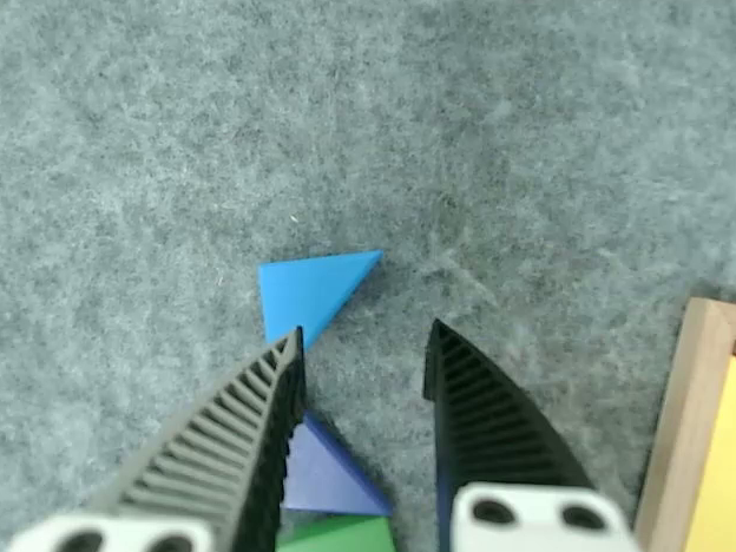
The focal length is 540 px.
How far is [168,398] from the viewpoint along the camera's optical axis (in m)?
0.148

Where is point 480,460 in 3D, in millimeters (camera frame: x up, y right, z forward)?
(-30, 18, 88)

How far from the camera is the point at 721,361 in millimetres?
150

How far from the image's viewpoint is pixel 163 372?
0.147 meters

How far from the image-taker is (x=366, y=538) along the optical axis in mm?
146

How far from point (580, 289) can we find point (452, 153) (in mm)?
54

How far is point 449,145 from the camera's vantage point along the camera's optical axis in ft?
0.498

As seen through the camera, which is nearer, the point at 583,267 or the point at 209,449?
the point at 209,449

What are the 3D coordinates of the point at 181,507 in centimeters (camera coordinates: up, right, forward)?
(-3.3, -2.7, 7.6)

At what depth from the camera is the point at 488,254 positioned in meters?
0.154

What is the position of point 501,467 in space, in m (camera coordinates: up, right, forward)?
(-0.030, 0.021, 0.086)

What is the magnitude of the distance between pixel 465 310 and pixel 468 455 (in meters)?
0.069

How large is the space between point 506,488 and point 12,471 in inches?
5.47

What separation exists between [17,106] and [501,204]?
0.136m

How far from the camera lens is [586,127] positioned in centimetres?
15.4

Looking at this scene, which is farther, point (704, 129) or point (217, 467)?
point (704, 129)

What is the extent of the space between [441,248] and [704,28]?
9.8 centimetres

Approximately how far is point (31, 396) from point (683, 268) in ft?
0.615

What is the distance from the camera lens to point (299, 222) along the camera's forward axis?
149 millimetres

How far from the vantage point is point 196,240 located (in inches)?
5.77

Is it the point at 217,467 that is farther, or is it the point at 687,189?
the point at 687,189
